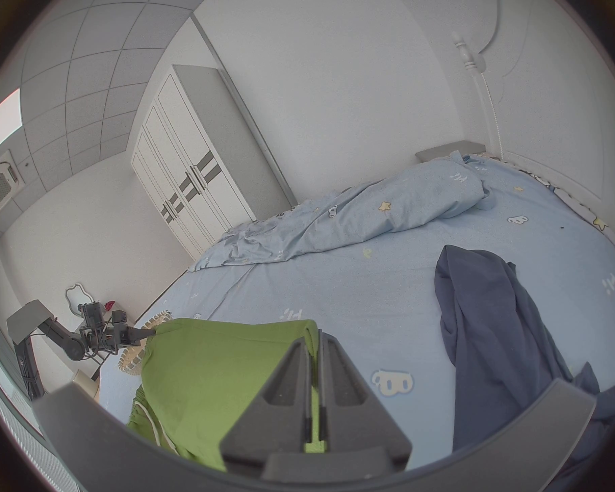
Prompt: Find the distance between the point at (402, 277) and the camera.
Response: It's roughly 11.6 in from the lens.

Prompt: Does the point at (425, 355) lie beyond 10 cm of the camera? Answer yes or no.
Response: Yes

